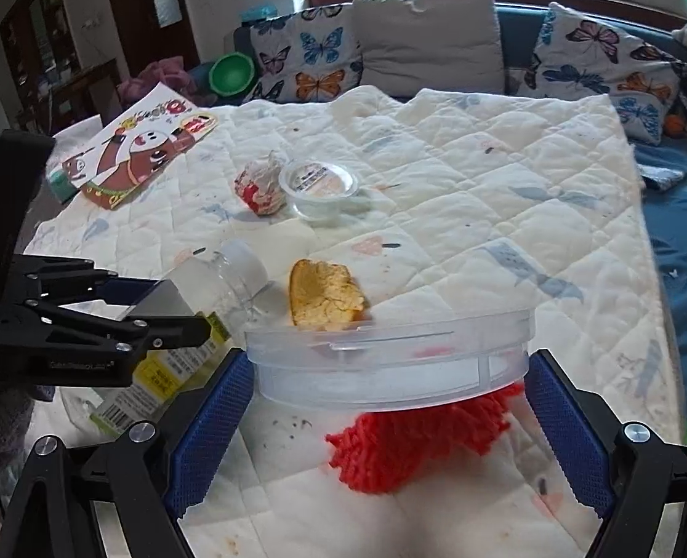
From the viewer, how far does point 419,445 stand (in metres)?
0.17

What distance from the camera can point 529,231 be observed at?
0.28 meters

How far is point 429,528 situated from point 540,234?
0.773 ft

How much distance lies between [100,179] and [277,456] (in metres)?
0.52

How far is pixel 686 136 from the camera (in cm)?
86.9

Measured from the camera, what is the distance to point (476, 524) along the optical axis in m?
0.15

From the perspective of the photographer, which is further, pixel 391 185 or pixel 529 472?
pixel 391 185

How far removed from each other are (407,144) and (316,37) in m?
1.36

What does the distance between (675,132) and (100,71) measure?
12.020ft

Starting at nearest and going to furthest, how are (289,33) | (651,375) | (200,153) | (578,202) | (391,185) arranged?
(651,375) < (578,202) < (391,185) < (200,153) < (289,33)

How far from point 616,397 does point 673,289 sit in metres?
0.59

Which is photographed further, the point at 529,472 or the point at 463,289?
the point at 463,289

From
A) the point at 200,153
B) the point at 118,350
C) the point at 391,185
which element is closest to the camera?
the point at 118,350

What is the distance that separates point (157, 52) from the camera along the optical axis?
230.1 centimetres

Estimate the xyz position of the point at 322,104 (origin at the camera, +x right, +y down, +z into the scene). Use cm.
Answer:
(-3.8, -27.6, 56.2)

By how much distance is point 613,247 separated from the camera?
9.84 inches

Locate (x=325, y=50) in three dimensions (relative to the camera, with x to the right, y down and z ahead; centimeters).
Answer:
(-10.1, -98.3, 143.3)

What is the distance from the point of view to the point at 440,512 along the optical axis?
6.34 inches

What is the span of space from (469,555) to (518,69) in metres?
1.56

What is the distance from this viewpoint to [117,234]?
41.7 cm

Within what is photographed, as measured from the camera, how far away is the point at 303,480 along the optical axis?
7.33 inches

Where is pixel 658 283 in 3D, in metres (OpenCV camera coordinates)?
(0.241, 0.009, 0.220)

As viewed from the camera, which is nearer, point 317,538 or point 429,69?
point 317,538
